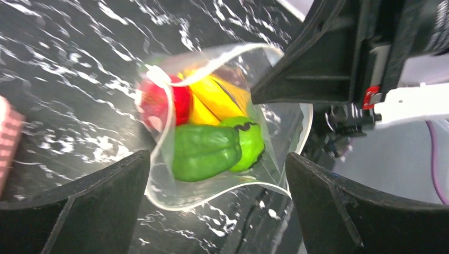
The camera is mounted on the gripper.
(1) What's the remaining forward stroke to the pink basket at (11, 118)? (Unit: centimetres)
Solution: 13.1 centimetres.
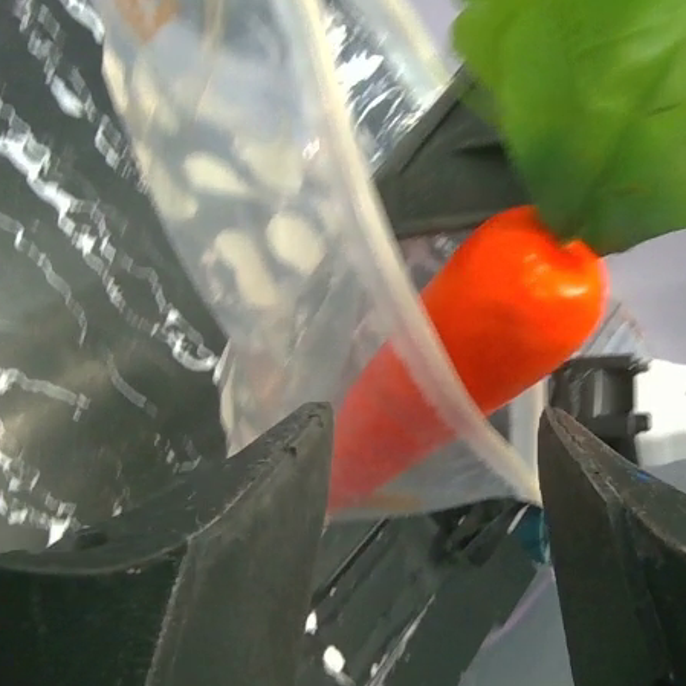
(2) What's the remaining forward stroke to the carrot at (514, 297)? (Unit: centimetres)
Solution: 3.5 centimetres.
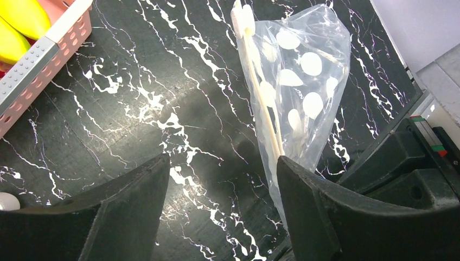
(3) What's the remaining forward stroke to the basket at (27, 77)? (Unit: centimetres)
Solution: 7.4 centimetres.
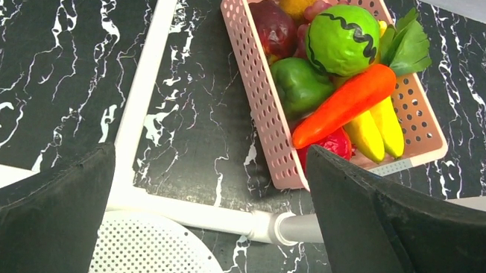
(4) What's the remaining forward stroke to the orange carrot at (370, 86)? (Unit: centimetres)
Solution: 17.5 centimetres.
